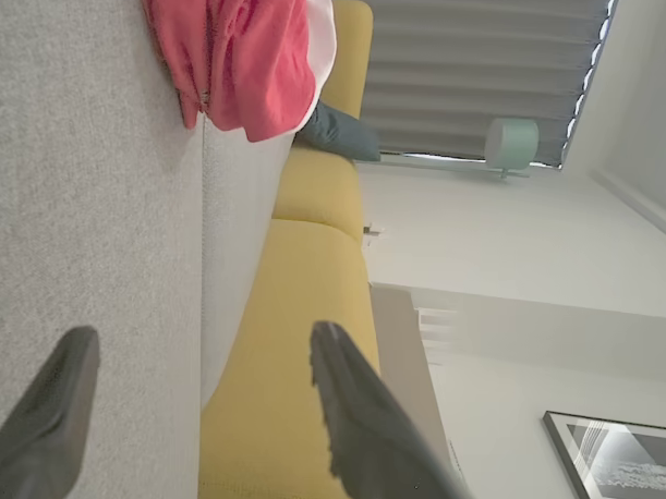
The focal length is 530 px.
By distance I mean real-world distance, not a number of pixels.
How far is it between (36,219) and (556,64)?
162.97 inches

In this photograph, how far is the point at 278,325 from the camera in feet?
3.946

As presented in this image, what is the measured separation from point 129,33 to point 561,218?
127.18 inches

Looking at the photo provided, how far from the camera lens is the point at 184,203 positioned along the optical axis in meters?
0.336

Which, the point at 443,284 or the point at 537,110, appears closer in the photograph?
the point at 443,284

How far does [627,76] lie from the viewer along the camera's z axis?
12.601 ft

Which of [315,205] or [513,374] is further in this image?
[513,374]

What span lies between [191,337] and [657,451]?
1988 millimetres

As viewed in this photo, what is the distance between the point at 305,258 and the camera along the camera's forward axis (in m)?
1.543

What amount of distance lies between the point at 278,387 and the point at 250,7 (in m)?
0.852

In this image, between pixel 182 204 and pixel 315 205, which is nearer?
pixel 182 204

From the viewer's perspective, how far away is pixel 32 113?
0.480 ft

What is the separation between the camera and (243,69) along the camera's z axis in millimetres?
259

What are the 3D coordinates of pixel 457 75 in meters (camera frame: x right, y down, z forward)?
(0.775, -1.124, 3.838)

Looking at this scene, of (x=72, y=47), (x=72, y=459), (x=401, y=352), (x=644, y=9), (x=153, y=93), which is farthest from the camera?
(x=644, y=9)

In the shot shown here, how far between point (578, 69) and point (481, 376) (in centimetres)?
251.9

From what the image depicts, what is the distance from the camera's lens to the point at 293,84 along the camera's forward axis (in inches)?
11.68

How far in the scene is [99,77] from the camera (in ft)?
0.624

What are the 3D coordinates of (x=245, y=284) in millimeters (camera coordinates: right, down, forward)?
(-156, 63, 960)

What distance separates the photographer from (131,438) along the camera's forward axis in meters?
0.261

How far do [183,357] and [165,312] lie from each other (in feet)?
0.264

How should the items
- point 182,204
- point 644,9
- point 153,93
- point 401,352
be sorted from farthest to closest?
1. point 644,9
2. point 401,352
3. point 182,204
4. point 153,93

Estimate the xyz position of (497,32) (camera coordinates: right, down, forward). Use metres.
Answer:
(0.992, -1.352, 3.749)
